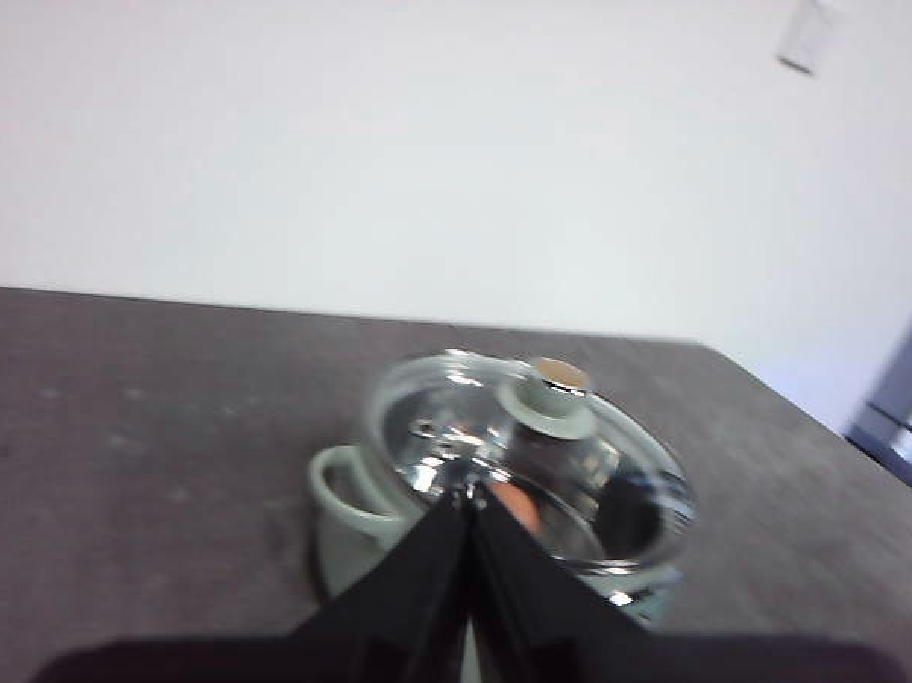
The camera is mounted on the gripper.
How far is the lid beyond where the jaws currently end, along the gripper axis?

approx. 0.353 meters

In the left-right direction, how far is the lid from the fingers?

right: 0.086 meters

